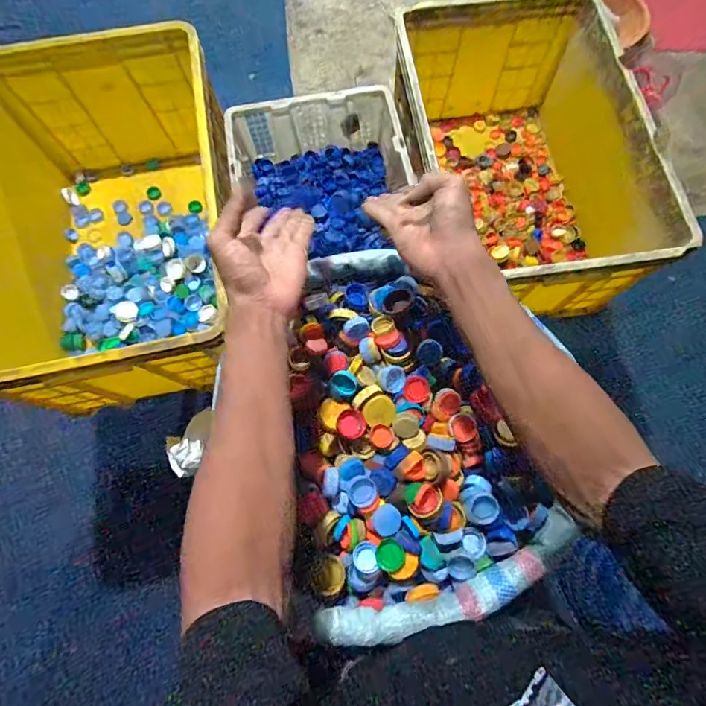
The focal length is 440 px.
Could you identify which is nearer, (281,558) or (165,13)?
(281,558)

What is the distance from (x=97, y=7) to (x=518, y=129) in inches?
81.77

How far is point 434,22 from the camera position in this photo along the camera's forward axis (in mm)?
882

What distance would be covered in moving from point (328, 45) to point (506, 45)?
104.2 centimetres

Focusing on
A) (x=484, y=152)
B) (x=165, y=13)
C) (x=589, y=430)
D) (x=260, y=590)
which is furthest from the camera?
(x=165, y=13)

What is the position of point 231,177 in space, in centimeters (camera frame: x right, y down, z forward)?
(-23.7, -34.4, 84.5)

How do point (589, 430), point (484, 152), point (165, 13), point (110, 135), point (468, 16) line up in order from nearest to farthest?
point (589, 430), point (468, 16), point (110, 135), point (484, 152), point (165, 13)

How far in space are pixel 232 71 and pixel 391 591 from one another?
6.623 ft

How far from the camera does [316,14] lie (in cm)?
181.7

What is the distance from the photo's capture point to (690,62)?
4.475 ft

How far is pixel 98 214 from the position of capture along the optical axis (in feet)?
3.25

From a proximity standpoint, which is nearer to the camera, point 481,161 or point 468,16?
point 468,16

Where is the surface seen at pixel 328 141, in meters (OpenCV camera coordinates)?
(-0.055, -0.488, 0.983)

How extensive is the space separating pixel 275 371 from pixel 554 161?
40.81 inches

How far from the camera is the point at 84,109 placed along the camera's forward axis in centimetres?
89.9

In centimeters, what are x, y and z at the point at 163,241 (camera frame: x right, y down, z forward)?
(-39.9, -23.7, 92.6)

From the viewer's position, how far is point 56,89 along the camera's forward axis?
0.85m

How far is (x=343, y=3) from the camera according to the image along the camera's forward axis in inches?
73.46

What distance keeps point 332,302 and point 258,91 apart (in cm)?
167.8

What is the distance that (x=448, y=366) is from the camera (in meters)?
0.54

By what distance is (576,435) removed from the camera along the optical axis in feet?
1.15

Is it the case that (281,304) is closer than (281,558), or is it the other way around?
(281,558)

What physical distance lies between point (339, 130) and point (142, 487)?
831 millimetres
